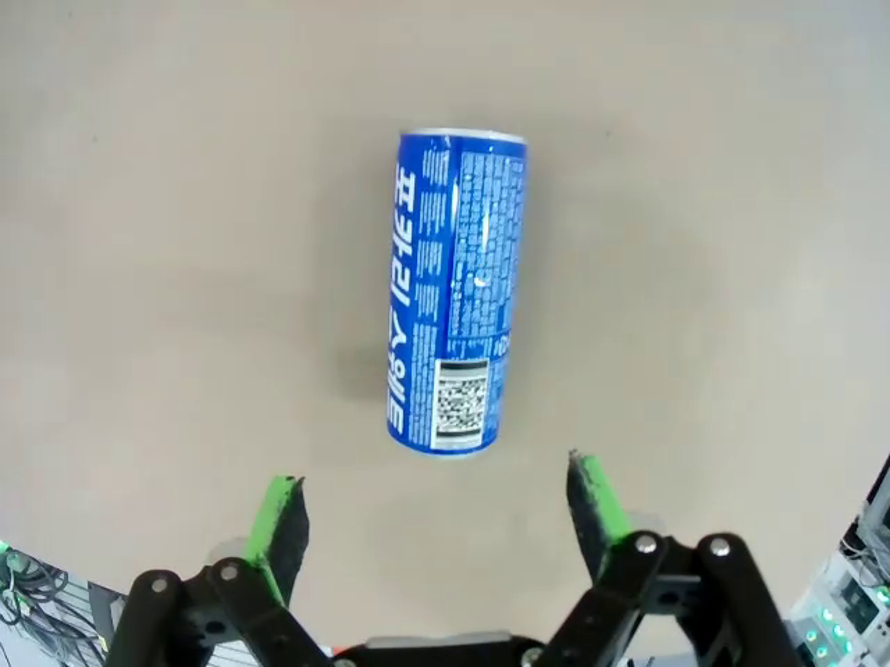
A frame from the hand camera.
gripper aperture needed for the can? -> 5.1cm.
